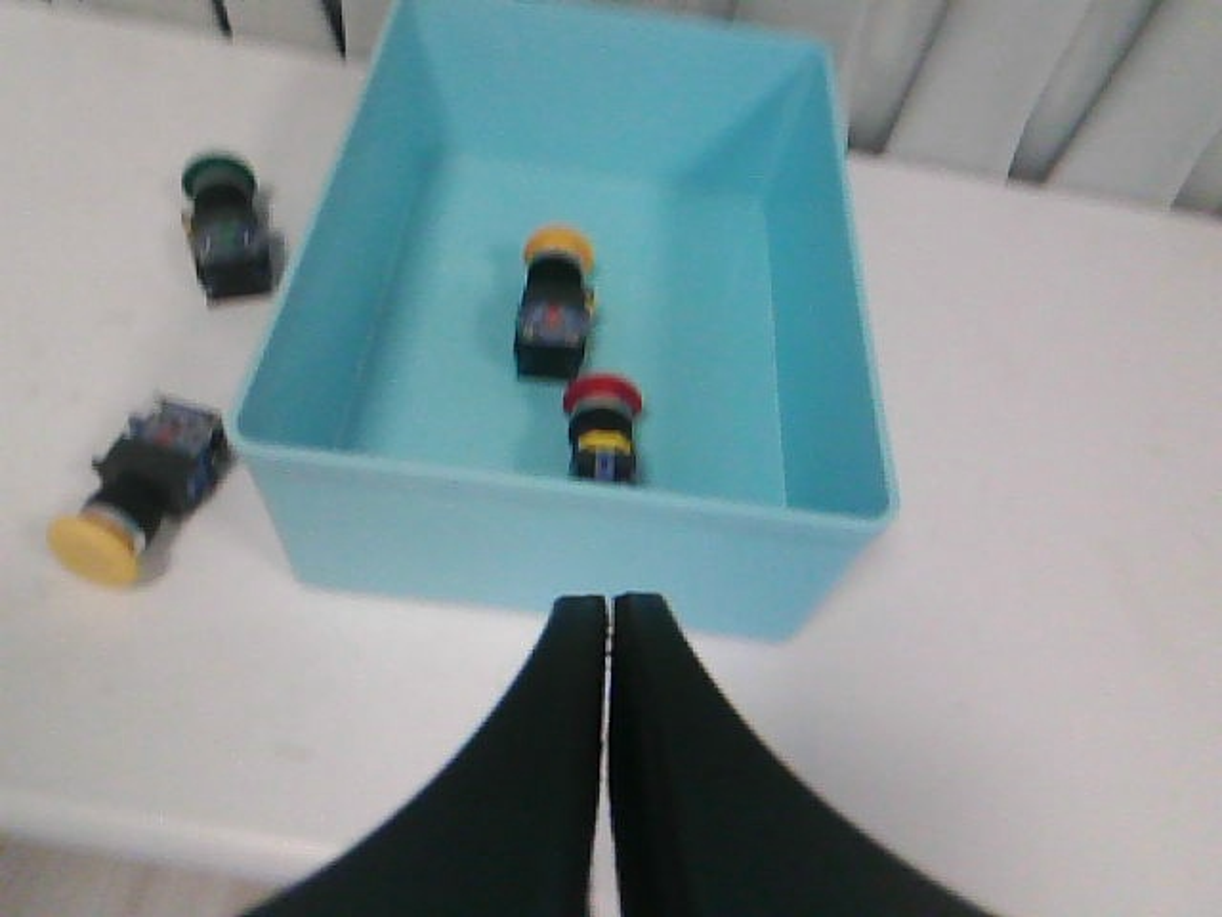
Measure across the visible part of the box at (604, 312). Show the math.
Real size ≈ 23.3 cm
Opposite edges: (288, 276), (867, 343)
Size in pixels = √((867 − 288)² + (343 − 276)²) = 583 px
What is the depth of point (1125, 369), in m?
0.550
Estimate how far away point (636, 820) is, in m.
0.081
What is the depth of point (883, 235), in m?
0.591
